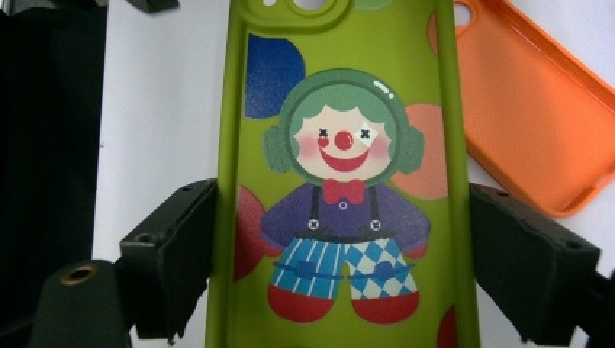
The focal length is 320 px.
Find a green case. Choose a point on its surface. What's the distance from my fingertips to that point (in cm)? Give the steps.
Where the fingertips would meet: pixel (332, 192), depth ≈ 11.2 cm
Green case: pixel (343, 245), depth ≈ 8.0 cm
Ahead = object depth − fingertip depth = 8.0 − 11.2 = -3.2 cm
Right of the fingertips ≈ 0.0 cm
Down from the fingertips ≈ 1.2 cm
Straight-line distance = √(ahead² + right² + down²) = √((-3.2)² + 0.0² + 1.2²) = 3.4 cm
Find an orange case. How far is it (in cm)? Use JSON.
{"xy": [538, 103], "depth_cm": 17.7}
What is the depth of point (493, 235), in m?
0.072
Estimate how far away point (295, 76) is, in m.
0.090
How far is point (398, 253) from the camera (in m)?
0.080
